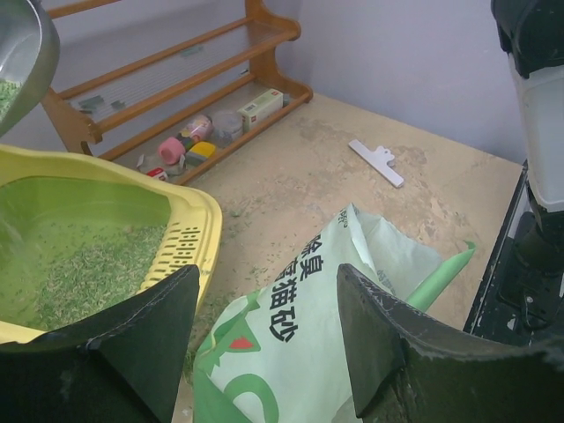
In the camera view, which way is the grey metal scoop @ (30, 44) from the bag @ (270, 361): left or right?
Left
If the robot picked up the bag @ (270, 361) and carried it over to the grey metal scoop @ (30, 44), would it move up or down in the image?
Up
